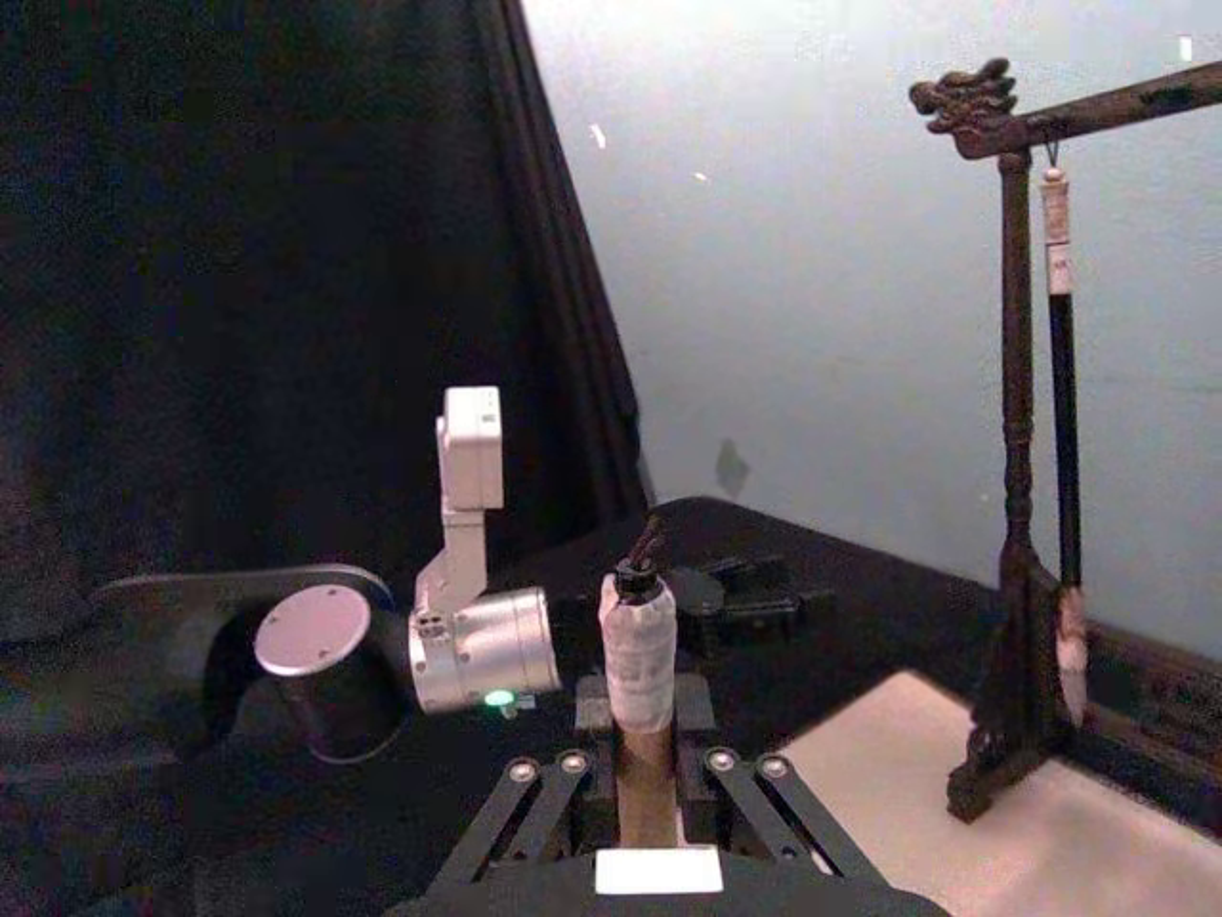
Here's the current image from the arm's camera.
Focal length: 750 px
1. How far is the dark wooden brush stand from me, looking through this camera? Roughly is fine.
The dark wooden brush stand sits about 0.40 m away.
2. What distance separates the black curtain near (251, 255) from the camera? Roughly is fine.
0.81 m, roughly.
